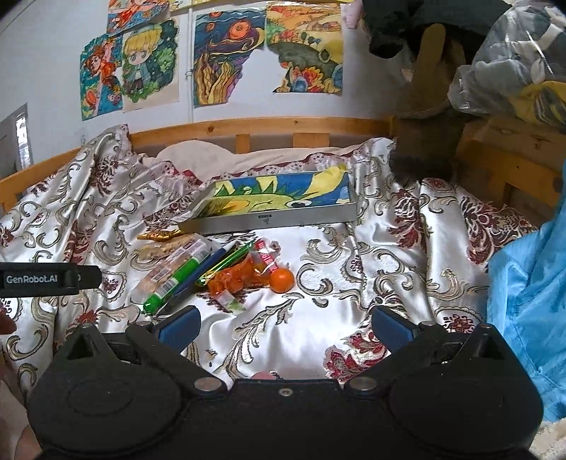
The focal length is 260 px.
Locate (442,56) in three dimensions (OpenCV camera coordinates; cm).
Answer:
(30.1, -36.3, 34.7)

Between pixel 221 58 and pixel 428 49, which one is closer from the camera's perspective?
pixel 428 49

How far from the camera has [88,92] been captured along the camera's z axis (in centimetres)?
74.3

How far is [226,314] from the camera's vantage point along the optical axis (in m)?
0.299

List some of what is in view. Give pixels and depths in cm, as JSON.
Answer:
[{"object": "tangerine", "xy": [282, 280], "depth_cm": 34.2}]

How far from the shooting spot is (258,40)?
2.308ft

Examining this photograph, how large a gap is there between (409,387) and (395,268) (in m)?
0.339

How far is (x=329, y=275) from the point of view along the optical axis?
1.190 feet

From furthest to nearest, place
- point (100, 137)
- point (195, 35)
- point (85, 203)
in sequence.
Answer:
point (195, 35)
point (100, 137)
point (85, 203)

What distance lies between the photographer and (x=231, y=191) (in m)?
0.688

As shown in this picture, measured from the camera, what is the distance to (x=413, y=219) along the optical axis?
42.2 centimetres

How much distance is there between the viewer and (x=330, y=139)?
31.94 inches

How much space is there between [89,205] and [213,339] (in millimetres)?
519

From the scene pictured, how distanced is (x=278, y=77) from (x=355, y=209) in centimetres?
61.3

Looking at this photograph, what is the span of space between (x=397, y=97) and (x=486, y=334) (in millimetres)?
956

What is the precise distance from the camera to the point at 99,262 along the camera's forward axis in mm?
363

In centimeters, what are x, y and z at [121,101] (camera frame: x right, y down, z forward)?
(-65.2, -56.3, 78.1)
